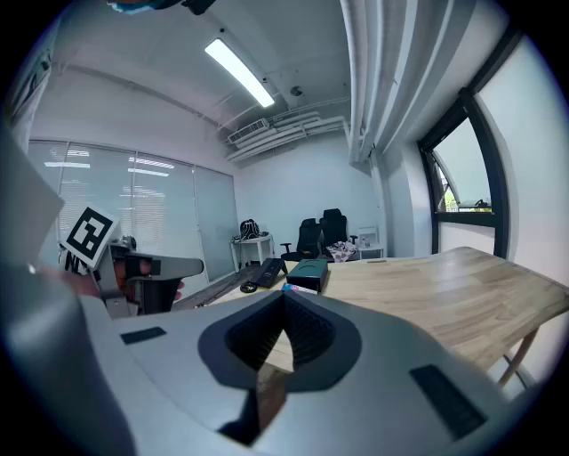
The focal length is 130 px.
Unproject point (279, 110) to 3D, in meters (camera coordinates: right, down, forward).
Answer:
(-0.105, -2.489, 2.432)

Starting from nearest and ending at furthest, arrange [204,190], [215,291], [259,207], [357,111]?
[357,111], [215,291], [204,190], [259,207]

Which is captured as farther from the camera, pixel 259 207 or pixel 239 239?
pixel 259 207

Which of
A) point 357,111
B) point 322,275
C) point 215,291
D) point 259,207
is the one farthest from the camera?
point 259,207

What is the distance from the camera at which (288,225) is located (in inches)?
117.57

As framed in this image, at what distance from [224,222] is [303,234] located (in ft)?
5.943

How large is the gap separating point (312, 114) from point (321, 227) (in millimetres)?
2211

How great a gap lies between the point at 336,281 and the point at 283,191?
264.2cm

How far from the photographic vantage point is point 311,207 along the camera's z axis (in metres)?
2.773

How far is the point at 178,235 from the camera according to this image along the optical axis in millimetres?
1966

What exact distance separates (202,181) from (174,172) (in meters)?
0.605

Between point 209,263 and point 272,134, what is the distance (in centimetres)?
293.9

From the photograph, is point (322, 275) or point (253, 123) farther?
point (253, 123)

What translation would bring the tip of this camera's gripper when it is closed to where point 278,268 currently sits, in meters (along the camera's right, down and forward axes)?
(-0.023, 0.180, 0.583)

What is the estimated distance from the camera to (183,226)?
2072mm

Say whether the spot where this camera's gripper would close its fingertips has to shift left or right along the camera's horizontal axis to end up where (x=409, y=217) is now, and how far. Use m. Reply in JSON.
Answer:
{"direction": "right", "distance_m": 1.551}

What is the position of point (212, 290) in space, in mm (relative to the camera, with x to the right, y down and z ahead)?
(-1308, 1215, 2145)

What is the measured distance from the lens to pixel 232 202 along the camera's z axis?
3.248m

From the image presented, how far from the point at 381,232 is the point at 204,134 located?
4151 millimetres

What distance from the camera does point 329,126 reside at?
85.97 inches

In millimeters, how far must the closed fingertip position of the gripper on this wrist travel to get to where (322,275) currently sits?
506

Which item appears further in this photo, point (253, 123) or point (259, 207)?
point (259, 207)

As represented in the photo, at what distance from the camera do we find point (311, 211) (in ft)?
9.111

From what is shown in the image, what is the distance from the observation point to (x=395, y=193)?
1.679m

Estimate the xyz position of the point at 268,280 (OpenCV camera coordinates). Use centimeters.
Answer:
(-7.5, 27.4, 61.8)

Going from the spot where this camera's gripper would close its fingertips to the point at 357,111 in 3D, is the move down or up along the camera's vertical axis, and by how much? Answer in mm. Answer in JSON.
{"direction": "up", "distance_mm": 1147}

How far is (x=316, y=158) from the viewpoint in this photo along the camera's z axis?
2.683 m
